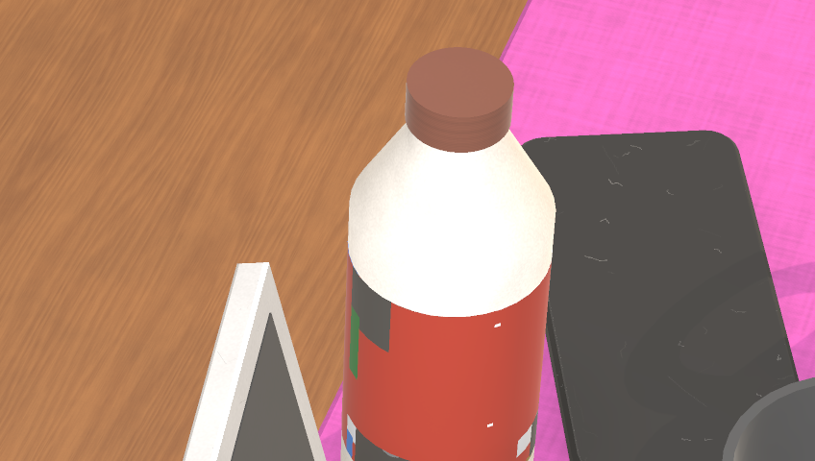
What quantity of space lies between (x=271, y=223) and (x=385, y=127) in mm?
119

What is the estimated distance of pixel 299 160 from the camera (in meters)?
2.230

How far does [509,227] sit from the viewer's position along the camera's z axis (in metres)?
0.974

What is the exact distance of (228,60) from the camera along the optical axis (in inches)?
90.53

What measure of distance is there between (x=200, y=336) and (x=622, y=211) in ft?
3.254

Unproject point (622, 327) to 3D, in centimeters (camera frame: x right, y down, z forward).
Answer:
(6.8, 3.1, 110.2)

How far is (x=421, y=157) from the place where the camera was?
96.7cm

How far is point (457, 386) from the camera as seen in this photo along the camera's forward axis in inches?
39.46

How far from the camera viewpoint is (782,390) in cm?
93.6

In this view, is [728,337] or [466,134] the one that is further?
[728,337]

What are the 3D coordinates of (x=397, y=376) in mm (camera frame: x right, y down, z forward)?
(-3, 43, 1005)

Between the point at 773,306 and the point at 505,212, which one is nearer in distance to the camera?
the point at 505,212

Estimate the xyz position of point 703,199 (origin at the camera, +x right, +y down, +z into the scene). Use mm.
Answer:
(98, -10, 1147)

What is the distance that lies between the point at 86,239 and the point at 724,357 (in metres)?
1.118

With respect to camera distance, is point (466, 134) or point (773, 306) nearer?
point (466, 134)

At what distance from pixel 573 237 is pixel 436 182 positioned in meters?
0.173

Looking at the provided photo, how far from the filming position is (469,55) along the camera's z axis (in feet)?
3.182

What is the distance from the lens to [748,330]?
1103 millimetres

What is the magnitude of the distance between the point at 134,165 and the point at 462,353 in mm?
1245

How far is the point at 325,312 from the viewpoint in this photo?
2.130m

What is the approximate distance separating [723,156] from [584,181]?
0.050m
